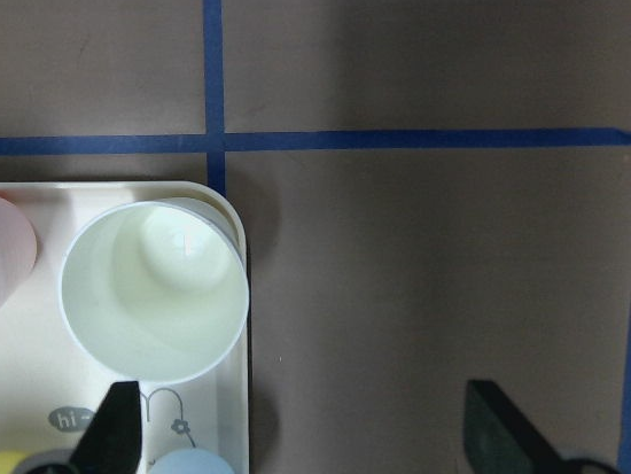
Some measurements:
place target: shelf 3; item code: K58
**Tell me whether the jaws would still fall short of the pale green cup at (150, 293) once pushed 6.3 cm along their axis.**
yes

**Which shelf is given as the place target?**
The place target is shelf 3.

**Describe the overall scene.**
A pale cup lies on its side with its open end facing the camera, in a light tray with printed drawings. The tray sits on a grey-brown surface marked with crossing strips of blue tape. Two dark gripper fingers reach in from the bottom edge, and parts of other pastel objects show at the left and bottom.

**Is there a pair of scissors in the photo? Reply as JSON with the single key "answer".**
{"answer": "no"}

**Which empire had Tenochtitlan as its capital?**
The Aztec Empire

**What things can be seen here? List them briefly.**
Cup, tray, tape, gripper fingers, partly visible pastel objects

